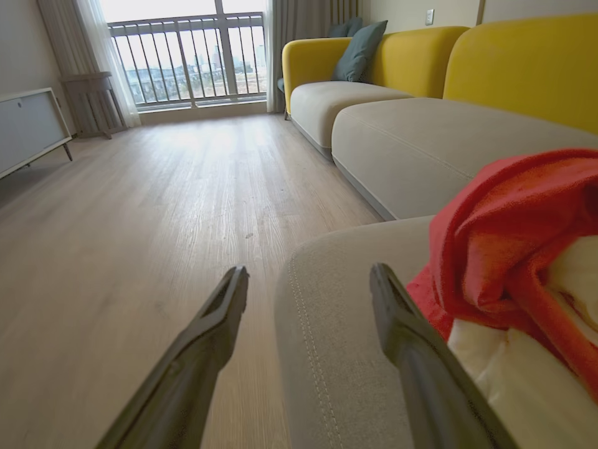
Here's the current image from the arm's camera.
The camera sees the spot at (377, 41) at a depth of 212.9 centimeters.
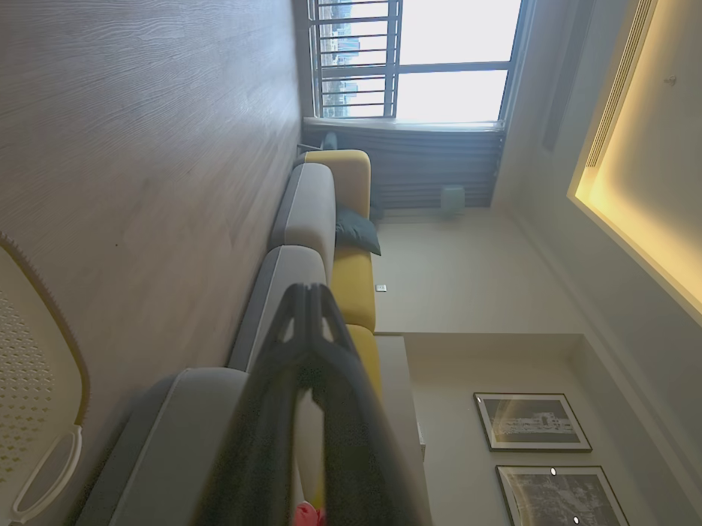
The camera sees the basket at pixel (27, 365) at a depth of 42.9 centimeters.
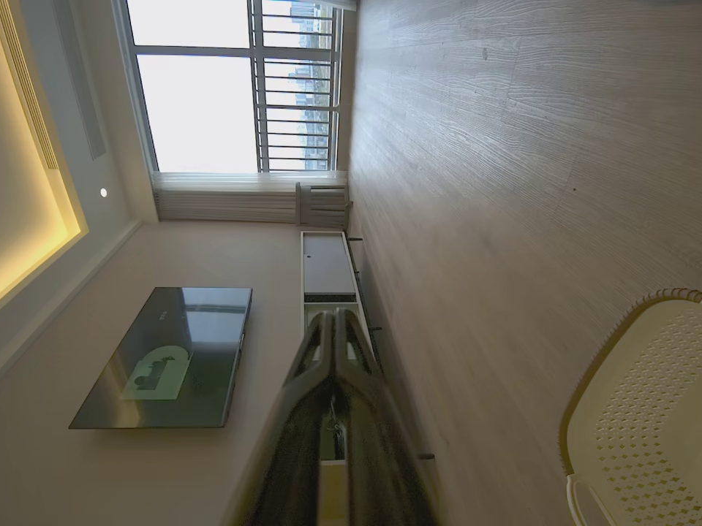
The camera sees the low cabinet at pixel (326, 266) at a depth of 239.8 centimeters.
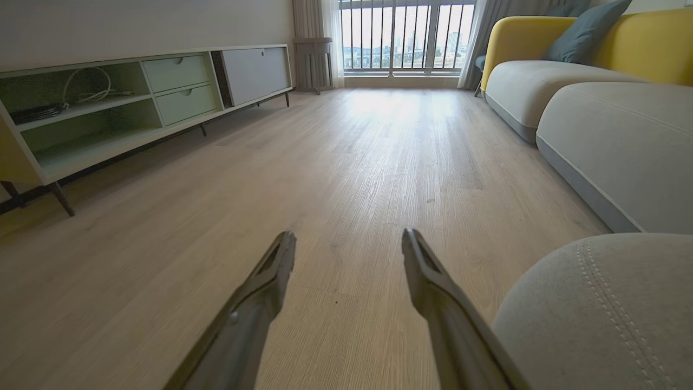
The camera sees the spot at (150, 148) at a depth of 163.1 centimeters.
